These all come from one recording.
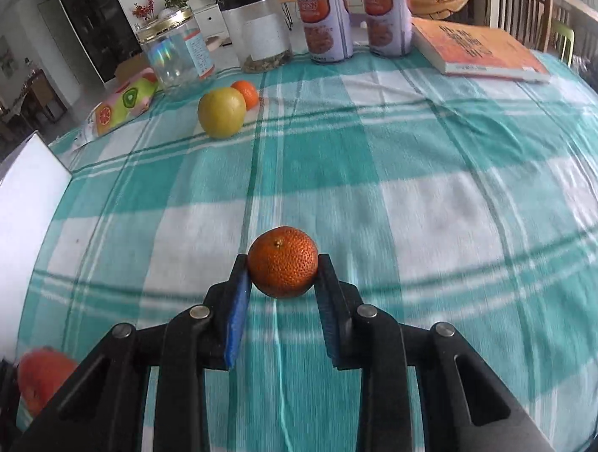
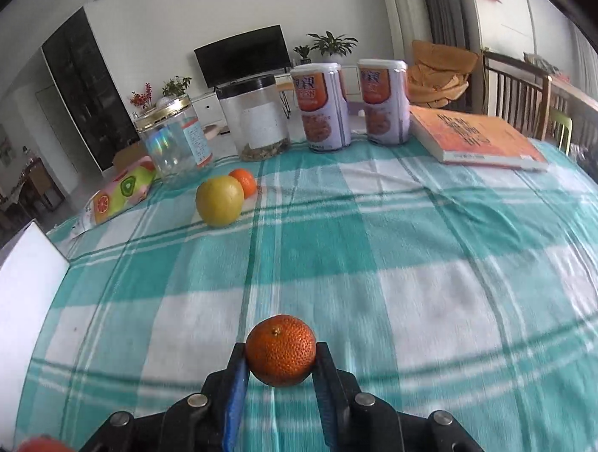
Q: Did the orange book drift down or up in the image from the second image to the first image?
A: up
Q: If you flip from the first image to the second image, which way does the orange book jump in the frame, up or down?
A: down
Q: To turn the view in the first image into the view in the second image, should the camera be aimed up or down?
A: up
